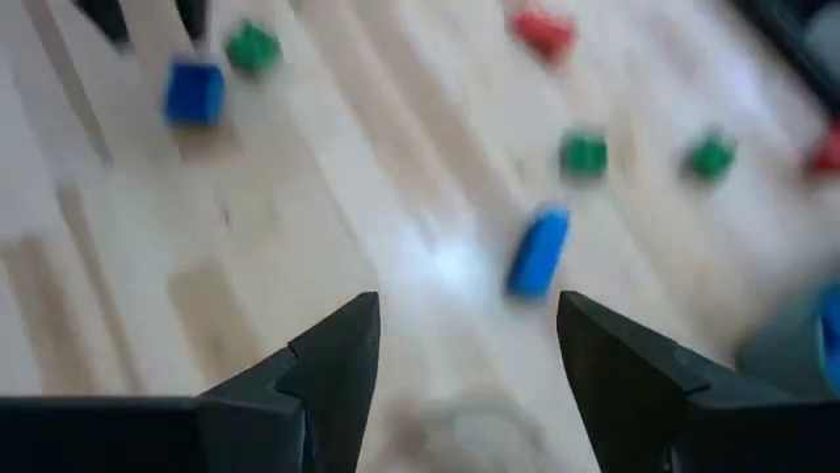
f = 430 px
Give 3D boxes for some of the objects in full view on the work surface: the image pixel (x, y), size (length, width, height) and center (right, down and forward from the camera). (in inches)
green block: [582, 154], [1.4, 1.3, 0.8], [5.2, -2.6, 13.8] in
green block: [709, 160], [2.1, 1.2, 0.9], [9.9, -2.9, 14.3] in

